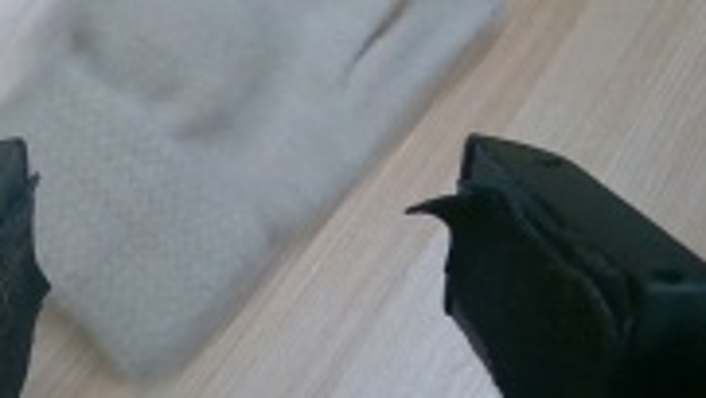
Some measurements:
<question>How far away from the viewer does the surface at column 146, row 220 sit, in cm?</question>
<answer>20.7</answer>
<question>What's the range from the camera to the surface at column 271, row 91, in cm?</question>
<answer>23.8</answer>
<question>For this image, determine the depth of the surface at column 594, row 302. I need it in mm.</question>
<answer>84</answer>
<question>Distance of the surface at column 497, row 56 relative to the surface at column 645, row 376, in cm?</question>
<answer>20.4</answer>
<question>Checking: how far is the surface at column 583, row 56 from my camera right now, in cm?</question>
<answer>28.6</answer>
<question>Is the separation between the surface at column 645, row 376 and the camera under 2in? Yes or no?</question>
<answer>No</answer>
